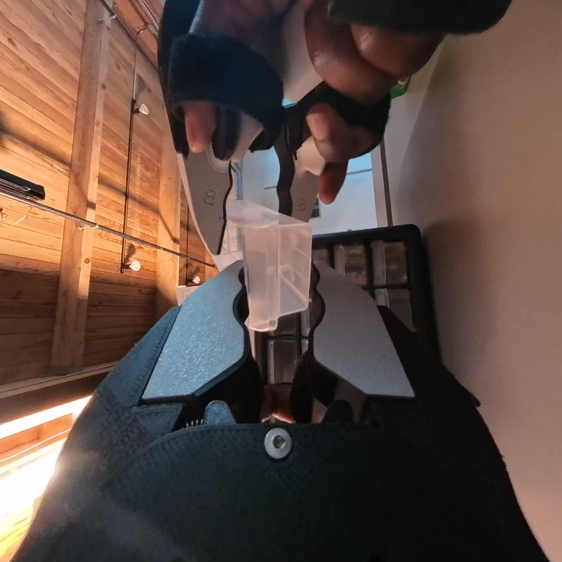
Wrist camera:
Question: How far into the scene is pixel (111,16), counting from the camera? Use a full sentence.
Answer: Pixel (111,16) has a depth from the camera of 260.0 centimetres.

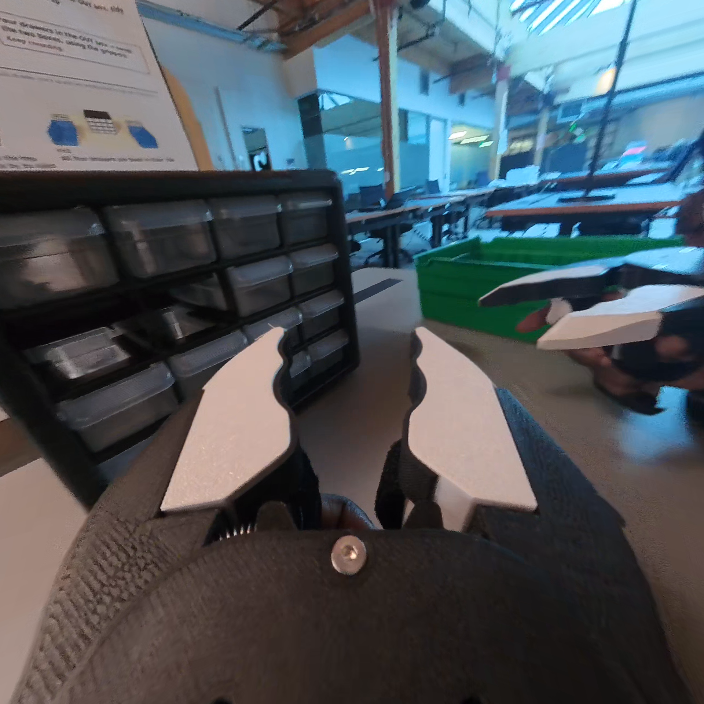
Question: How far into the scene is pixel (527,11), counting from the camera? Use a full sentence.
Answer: Pixel (527,11) has a depth from the camera of 471.1 centimetres.

